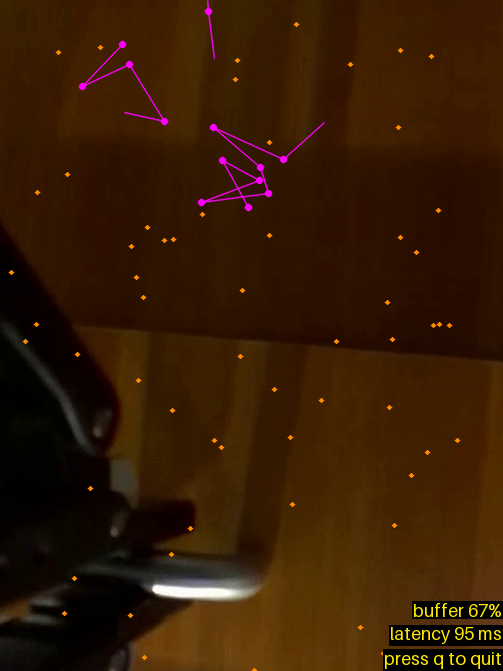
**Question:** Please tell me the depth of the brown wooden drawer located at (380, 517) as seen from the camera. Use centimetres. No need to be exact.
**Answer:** 17 cm

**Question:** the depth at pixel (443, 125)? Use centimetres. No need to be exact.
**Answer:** 19 cm

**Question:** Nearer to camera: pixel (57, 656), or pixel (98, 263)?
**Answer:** pixel (57, 656)

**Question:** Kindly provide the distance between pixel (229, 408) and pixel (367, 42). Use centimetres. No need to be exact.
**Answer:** 11 cm

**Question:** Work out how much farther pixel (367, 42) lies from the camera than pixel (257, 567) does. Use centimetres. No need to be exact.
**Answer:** 4 cm

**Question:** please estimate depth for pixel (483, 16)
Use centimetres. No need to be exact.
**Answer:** 20 cm

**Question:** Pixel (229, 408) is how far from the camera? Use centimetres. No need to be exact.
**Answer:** 18 cm

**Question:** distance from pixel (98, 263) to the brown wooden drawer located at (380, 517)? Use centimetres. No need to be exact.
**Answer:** 10 cm

